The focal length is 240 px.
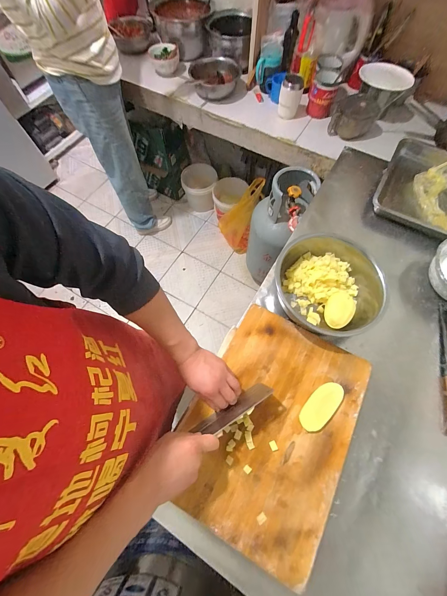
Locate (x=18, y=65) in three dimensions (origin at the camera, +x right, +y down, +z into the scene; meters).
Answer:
(-1.217, -1.379, 1.411)

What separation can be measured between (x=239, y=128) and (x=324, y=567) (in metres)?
1.312

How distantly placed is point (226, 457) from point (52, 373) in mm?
383

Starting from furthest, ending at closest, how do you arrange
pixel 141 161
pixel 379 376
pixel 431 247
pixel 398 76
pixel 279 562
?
pixel 141 161 > pixel 398 76 > pixel 431 247 > pixel 379 376 > pixel 279 562

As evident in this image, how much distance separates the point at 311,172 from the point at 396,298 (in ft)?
1.999

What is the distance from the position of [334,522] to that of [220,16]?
65.20 inches

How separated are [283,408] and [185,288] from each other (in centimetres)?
114.0

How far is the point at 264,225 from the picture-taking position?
1.028 metres

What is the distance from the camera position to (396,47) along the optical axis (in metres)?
0.909

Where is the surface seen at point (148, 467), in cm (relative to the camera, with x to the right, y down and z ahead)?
(-10.9, 24.8, 34.7)

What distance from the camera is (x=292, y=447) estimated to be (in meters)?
0.481

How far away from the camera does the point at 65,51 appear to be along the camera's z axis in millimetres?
763

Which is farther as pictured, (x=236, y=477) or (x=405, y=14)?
(x=405, y=14)

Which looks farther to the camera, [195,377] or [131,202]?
[131,202]

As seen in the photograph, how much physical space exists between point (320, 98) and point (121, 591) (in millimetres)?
1546

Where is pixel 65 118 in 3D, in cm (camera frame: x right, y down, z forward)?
(-125.4, -142.2, 188.0)

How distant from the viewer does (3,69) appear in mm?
1491

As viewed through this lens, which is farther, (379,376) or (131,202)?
(131,202)

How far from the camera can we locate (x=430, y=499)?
0.450 m

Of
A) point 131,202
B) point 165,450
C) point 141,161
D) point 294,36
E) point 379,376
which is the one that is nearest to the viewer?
point 165,450

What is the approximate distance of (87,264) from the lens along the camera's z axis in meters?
0.304

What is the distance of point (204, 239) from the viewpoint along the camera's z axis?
1.684 m

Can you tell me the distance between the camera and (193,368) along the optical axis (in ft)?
1.480
